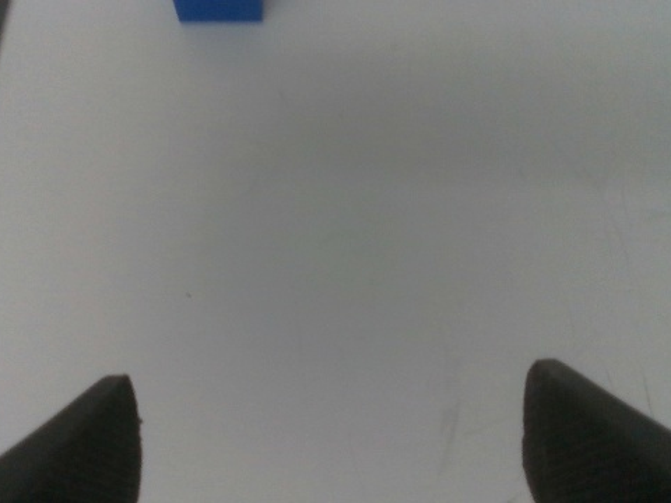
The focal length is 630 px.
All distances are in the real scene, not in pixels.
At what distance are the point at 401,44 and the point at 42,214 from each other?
224mm

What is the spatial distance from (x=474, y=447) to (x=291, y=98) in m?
0.211

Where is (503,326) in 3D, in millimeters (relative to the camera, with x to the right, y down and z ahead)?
(83, 37, 313)

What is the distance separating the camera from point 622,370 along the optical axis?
304 mm

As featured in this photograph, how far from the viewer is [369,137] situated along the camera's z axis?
0.352 meters

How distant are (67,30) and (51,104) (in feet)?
0.166

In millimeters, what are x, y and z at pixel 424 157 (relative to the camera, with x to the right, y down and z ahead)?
(49, -52, 348)

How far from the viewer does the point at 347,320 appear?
1.033 ft

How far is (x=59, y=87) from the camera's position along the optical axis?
14.33 inches

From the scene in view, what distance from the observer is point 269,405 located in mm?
300

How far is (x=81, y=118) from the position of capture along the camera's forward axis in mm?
357

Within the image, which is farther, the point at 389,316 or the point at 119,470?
the point at 389,316

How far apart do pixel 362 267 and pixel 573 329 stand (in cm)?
10.7

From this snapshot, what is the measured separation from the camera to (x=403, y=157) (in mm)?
348

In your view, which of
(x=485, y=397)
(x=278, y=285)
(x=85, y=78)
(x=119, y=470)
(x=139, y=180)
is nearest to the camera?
(x=119, y=470)

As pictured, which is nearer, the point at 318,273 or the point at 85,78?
the point at 318,273

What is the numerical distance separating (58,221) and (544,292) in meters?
0.255

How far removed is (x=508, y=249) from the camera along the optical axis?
327mm

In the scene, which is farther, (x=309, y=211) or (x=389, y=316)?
(x=309, y=211)

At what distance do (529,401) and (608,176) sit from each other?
0.261m

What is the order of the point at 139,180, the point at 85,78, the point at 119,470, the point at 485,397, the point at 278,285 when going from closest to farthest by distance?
the point at 119,470, the point at 485,397, the point at 278,285, the point at 139,180, the point at 85,78

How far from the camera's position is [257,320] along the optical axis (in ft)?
1.035

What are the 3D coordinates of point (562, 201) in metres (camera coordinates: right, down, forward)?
(0.120, -0.026, 0.337)
